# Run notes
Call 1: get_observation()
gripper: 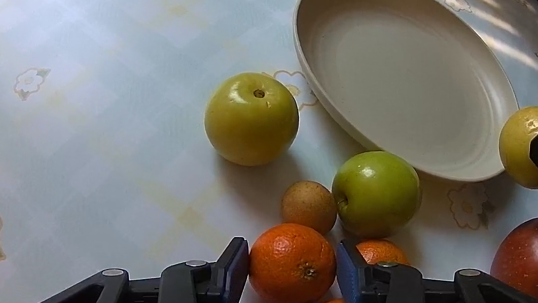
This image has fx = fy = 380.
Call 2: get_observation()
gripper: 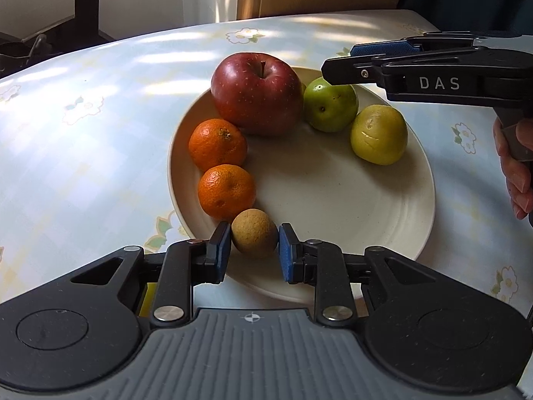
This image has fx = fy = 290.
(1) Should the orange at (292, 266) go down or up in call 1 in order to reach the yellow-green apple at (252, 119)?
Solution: up
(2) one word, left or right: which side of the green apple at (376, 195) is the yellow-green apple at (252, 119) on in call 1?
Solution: left
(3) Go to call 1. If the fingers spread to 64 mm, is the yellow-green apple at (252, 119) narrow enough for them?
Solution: yes
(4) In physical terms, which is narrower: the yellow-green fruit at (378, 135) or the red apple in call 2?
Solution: the yellow-green fruit
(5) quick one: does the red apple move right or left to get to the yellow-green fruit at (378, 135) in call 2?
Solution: right
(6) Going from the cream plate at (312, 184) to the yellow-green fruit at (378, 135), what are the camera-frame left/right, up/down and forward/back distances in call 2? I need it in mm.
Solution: right by 45 mm, up by 35 mm, back by 18 mm
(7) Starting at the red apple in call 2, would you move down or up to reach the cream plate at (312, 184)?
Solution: down
